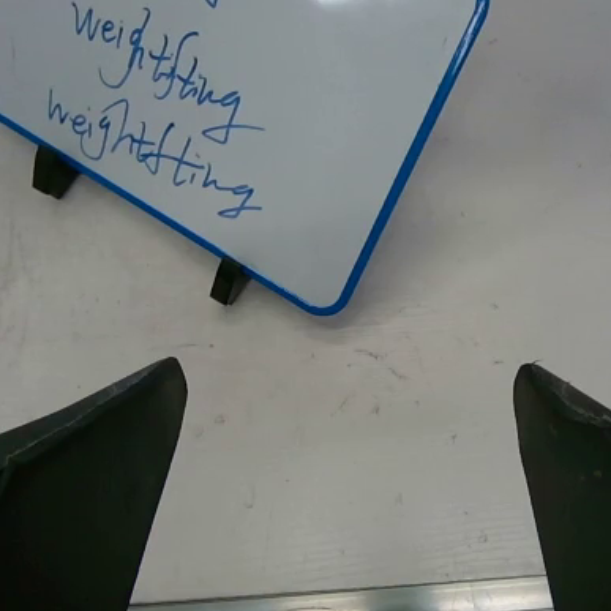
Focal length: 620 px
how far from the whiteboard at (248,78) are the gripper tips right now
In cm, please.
25 centimeters.
